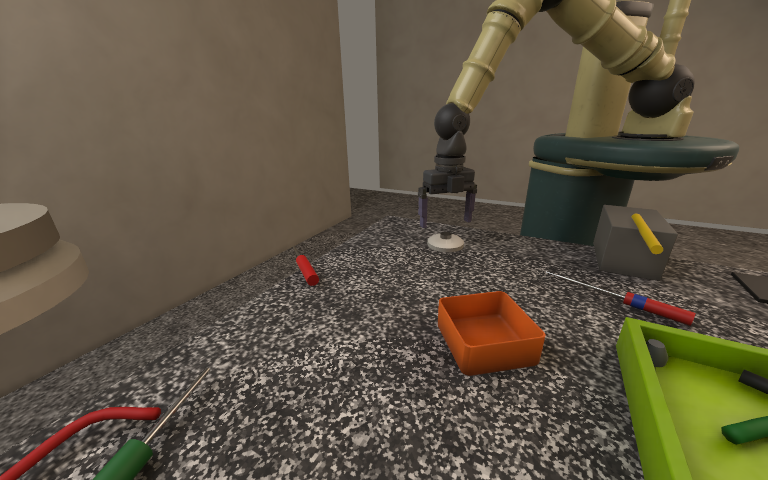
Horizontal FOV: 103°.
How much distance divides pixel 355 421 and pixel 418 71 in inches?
156.23

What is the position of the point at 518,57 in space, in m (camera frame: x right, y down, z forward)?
(1.366, -1.854, 3.115)

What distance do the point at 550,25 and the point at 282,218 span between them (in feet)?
10.050

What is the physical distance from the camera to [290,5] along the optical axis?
213.9 centimetres

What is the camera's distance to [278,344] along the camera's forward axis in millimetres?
455

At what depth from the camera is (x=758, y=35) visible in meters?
2.353

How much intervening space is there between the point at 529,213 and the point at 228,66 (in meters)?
1.880

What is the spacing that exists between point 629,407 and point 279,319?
1.580 feet

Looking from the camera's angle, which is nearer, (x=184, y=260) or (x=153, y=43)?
(x=153, y=43)

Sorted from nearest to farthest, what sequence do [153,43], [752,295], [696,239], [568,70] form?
[752,295], [153,43], [696,239], [568,70]

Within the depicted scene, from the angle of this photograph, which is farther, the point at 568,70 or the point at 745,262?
the point at 568,70

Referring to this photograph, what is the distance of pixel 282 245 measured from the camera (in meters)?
2.457

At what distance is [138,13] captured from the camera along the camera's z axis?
1414 millimetres

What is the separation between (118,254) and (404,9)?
143.54 inches

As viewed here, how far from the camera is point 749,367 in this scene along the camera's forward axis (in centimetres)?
35.9

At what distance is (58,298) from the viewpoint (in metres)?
0.586

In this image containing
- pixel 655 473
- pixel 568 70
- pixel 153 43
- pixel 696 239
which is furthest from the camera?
pixel 568 70

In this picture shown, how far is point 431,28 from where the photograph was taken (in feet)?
11.141

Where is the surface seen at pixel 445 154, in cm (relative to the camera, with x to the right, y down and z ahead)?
(13.3, -18.5, 66.4)

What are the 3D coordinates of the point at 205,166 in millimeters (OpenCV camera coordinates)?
(-1051, -433, 1805)

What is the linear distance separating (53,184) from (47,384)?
841 mm

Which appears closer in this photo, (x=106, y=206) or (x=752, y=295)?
(x=752, y=295)

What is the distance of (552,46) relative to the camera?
9.704ft
